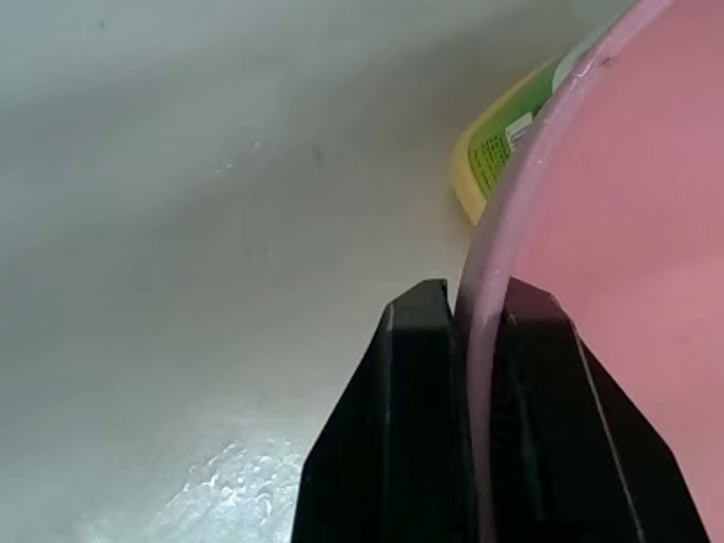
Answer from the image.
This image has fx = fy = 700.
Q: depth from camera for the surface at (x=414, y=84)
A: about 31.5 centimetres
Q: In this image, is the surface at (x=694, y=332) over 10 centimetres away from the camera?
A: yes
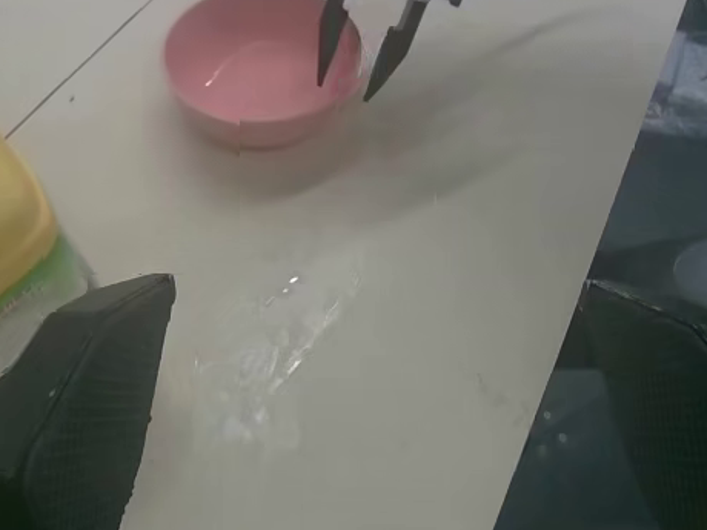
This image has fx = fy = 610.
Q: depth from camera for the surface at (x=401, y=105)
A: about 42.9 centimetres
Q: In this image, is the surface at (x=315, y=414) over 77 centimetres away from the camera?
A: no
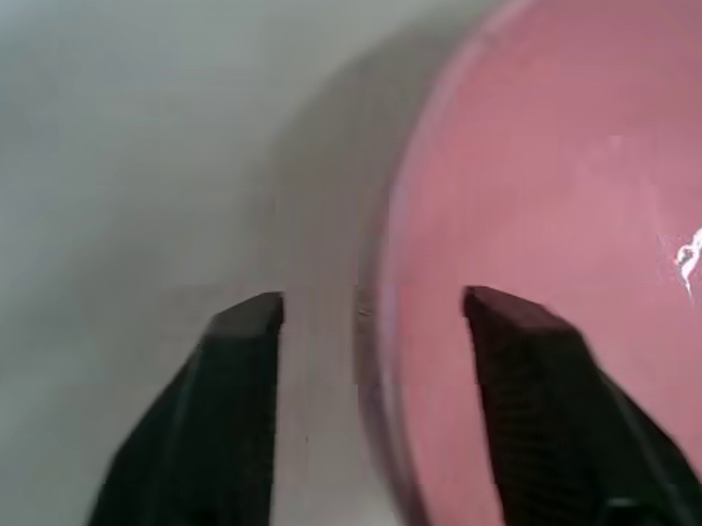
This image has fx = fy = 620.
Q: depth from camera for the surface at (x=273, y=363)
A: about 8.3 centimetres
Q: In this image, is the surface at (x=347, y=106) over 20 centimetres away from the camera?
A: no
